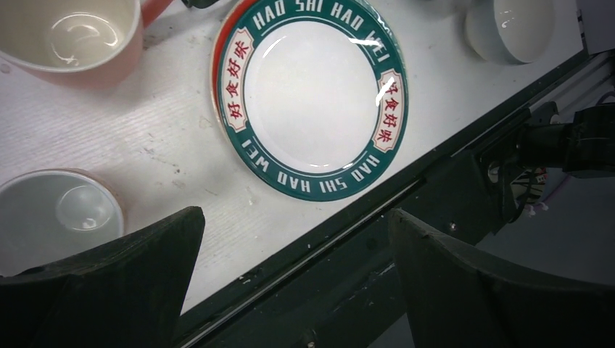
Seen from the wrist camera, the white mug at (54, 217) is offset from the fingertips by 19.3 centimeters left.
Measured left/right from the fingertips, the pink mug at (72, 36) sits 17.8 centimeters left.
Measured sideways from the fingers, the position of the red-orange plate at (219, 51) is 6.9 centimeters left.
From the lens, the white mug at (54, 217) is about 24.3 centimeters away.
